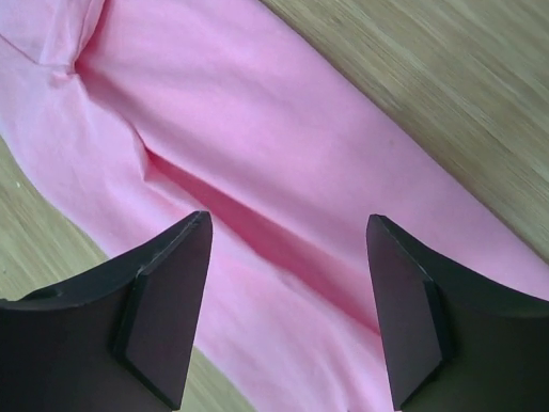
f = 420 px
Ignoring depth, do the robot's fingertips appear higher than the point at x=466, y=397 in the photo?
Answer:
Yes.
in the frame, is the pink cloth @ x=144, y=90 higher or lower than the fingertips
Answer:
Higher.
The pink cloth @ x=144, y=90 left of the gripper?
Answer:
Yes.
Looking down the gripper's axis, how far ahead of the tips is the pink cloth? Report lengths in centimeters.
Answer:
13.0
